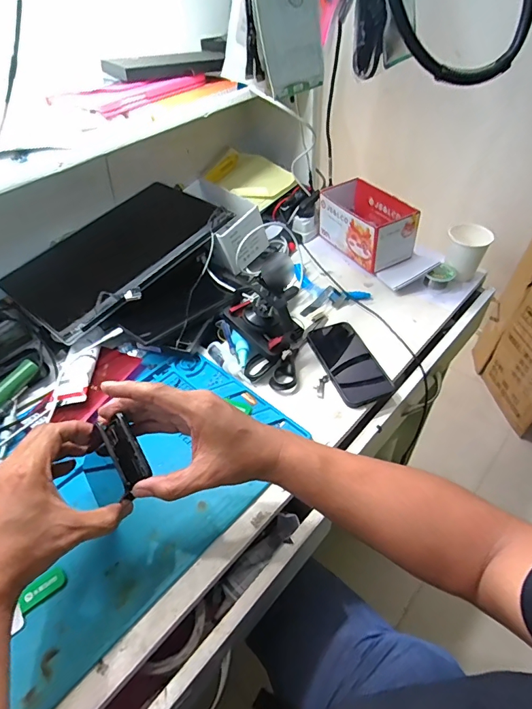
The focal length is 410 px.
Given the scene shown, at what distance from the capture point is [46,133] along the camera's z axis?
21.53 inches

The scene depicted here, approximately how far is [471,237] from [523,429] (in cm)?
84.0

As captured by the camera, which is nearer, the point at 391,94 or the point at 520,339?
the point at 520,339

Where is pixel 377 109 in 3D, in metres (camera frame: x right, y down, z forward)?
(0.403, -0.884, 1.488)

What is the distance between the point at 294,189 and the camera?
83.6 cm

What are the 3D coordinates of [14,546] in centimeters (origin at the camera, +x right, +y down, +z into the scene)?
(-19.4, 14.8, 31.9)

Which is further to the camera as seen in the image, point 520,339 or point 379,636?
point 520,339

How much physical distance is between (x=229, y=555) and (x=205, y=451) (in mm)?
148

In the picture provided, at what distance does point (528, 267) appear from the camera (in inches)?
48.14

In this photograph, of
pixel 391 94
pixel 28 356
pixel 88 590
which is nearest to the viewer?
pixel 88 590

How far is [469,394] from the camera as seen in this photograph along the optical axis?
1.442 meters

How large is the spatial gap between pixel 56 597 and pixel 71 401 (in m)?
0.233

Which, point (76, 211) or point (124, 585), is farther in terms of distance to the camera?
point (76, 211)

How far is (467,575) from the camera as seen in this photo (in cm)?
36.8

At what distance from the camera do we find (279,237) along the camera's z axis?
0.814m

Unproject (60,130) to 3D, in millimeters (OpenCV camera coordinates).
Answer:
(-276, -300, 554)

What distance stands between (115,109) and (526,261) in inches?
47.04

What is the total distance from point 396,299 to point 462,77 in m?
0.325

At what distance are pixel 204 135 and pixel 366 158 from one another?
3.525 feet

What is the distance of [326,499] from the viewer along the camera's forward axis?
1.287 ft

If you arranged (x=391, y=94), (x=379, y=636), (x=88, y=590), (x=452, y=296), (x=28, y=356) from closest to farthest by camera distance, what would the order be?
(x=88, y=590) < (x=379, y=636) < (x=28, y=356) < (x=452, y=296) < (x=391, y=94)

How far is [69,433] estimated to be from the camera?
38.9 cm

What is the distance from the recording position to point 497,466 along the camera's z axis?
1348 millimetres
